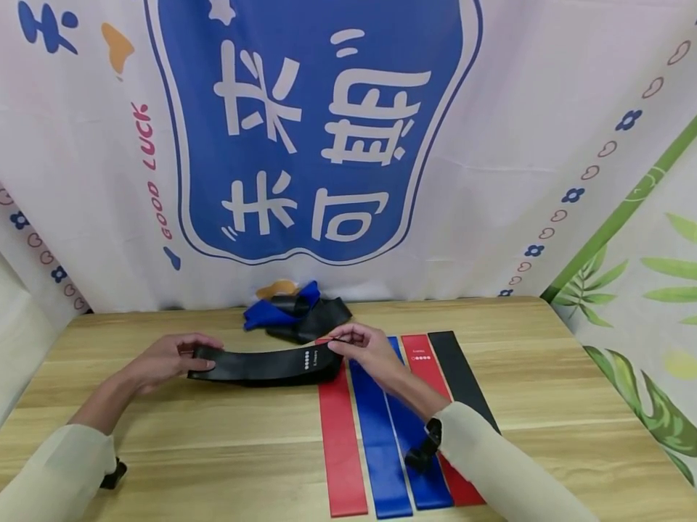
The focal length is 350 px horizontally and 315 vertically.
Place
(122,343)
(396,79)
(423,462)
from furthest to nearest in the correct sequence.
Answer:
(122,343) → (423,462) → (396,79)

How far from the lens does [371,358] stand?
51.2 centimetres

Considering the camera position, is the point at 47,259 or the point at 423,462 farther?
the point at 47,259

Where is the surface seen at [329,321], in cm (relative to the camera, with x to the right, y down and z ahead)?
(-3.8, 13.3, 68.7)

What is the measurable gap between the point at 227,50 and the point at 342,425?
0.592m

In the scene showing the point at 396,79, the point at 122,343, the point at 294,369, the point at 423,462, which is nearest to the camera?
the point at 396,79

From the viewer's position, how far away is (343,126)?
436 mm

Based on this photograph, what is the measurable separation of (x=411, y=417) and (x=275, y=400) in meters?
0.221

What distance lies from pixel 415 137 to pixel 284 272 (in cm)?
34.4

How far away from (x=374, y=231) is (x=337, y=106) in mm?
261

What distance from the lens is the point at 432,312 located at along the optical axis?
0.751m

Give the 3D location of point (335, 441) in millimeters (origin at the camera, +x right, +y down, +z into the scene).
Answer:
(-19, 303, 525)

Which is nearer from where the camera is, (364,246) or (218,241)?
(218,241)

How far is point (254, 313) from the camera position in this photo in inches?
26.55

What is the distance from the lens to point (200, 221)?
548 millimetres

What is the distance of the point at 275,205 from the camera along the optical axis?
564 mm

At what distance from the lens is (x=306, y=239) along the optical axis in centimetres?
61.8

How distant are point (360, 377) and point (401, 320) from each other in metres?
0.167

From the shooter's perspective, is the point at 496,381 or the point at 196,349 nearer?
the point at 196,349

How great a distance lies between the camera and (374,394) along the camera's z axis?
58.8cm

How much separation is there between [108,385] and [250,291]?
29.7 cm

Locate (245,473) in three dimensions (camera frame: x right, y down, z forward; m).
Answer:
(-0.144, 0.331, 0.479)

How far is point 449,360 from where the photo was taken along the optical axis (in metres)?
0.656
